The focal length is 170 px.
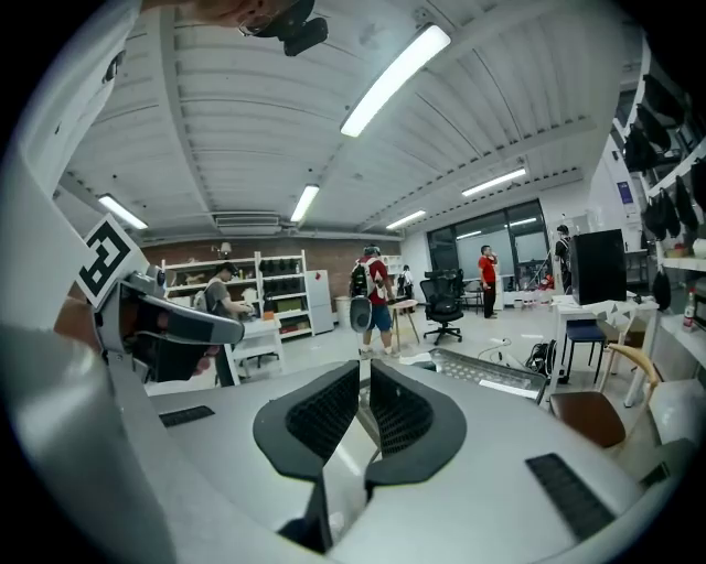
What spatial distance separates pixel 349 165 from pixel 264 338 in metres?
2.666

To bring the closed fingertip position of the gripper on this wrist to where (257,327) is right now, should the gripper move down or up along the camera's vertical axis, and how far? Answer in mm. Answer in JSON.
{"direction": "down", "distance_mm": 453}

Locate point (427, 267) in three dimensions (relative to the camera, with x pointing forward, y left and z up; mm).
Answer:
(5198, -2173, 447)

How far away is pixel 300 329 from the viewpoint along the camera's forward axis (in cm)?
354.7

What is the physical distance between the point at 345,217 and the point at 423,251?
9.128 feet

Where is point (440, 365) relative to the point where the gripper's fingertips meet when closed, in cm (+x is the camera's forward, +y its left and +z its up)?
(64.5, -41.6, -38.0)

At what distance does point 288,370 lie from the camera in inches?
82.29

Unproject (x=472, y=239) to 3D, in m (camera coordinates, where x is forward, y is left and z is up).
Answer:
(4.169, -3.198, 1.182)

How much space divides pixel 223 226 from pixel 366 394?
12.591 ft

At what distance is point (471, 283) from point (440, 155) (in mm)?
3187

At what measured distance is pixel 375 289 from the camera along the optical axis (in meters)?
2.137

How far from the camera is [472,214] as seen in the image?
3.887m

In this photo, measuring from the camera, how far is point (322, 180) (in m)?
2.313

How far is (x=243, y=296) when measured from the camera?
3120mm

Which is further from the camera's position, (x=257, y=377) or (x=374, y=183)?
(x=374, y=183)

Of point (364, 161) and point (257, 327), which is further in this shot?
point (364, 161)

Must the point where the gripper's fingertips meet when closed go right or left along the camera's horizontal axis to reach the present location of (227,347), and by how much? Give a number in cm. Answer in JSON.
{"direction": "left", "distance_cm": 125.1}

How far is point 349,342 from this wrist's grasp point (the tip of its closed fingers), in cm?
315.4

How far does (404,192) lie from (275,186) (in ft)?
8.216

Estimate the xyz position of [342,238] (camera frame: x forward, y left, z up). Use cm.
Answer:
(466.6, 52.1, 121.7)

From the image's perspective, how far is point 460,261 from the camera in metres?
4.546

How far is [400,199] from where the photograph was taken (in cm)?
353.6

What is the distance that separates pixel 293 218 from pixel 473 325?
4013 mm

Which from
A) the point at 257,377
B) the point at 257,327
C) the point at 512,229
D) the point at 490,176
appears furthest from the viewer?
the point at 512,229

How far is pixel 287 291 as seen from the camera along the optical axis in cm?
348.0

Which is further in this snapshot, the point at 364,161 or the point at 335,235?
the point at 335,235

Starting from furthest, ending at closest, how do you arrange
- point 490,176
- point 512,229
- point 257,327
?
point 512,229 → point 490,176 → point 257,327
